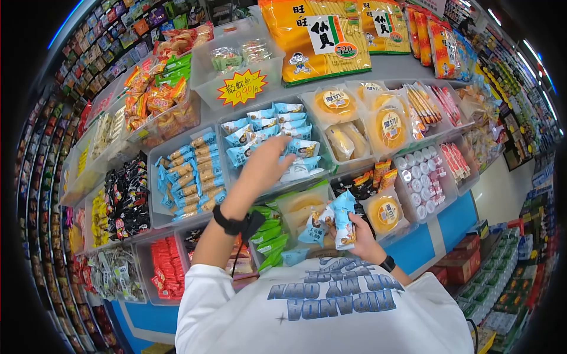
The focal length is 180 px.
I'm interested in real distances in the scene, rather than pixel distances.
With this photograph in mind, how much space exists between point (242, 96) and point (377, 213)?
597 mm

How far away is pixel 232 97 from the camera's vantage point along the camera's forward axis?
0.48 m

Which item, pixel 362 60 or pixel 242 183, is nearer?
pixel 242 183

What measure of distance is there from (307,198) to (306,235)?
11.2cm

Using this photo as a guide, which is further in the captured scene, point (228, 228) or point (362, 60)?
point (362, 60)

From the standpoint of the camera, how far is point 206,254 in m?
0.33

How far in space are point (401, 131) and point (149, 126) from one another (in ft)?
2.54

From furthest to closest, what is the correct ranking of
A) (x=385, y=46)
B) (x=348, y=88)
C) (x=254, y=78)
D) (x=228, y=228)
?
(x=385, y=46), (x=348, y=88), (x=254, y=78), (x=228, y=228)

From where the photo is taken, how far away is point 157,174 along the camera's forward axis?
52.4 centimetres

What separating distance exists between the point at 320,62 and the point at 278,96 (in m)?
0.20

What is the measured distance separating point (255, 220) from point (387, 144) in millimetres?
396

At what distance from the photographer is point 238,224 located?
0.33 m

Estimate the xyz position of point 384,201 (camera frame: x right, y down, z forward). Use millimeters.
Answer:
(334, 66, 595)

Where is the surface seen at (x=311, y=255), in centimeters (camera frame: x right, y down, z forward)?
(5.4, 21.2, 50.1)

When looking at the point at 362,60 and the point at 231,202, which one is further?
the point at 362,60

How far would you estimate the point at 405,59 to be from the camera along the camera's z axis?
2.120ft

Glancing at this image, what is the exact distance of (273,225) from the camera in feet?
1.86

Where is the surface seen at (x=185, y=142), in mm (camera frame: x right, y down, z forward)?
(-386, -146, 562)

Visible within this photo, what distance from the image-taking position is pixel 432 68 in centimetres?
64.1

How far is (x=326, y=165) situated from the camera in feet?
1.92

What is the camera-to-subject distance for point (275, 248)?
54.6 centimetres

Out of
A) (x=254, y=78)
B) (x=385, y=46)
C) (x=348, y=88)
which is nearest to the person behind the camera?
(x=254, y=78)

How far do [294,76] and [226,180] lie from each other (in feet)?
1.34
